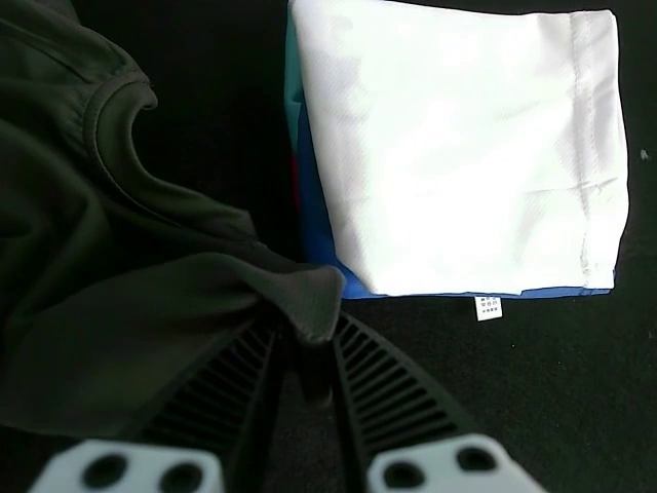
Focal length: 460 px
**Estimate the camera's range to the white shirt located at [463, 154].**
about 8 inches

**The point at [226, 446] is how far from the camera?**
about 3 inches

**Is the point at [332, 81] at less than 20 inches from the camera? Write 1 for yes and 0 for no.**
1

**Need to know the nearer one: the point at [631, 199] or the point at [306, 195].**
the point at [306, 195]

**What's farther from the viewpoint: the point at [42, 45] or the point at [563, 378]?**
the point at [563, 378]

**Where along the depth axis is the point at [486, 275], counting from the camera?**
about 9 inches

